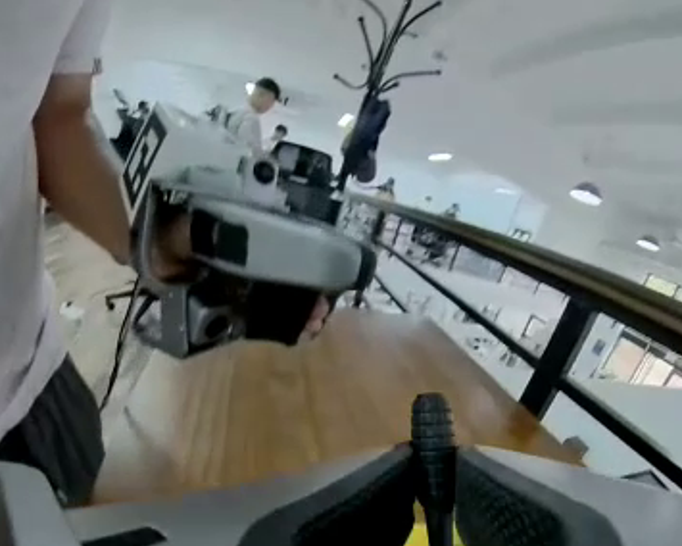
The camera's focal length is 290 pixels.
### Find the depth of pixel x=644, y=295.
32 cm

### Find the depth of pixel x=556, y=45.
279 cm

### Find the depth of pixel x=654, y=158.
310 cm

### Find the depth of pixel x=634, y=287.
34 cm

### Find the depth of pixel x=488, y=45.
361 cm

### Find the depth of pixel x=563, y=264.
49 cm

